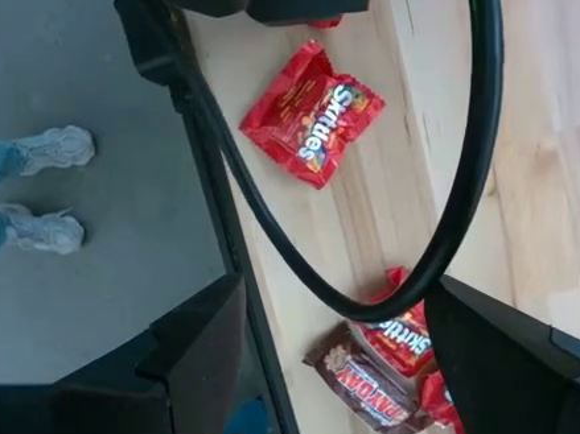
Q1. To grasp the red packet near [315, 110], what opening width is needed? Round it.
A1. 0.07 meters

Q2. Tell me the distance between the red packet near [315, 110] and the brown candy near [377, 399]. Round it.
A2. 0.21 meters

